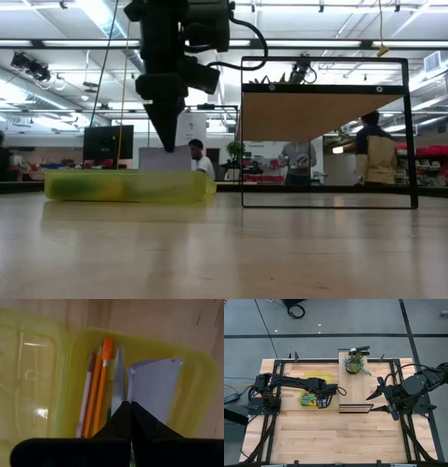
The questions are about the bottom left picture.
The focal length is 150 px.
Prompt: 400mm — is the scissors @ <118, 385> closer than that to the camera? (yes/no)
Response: yes

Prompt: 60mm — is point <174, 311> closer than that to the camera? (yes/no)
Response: no

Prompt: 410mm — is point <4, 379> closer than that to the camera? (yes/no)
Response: yes

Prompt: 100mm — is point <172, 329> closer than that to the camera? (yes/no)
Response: no

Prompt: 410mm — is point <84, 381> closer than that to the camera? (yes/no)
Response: yes

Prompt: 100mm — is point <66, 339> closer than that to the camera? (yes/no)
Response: no

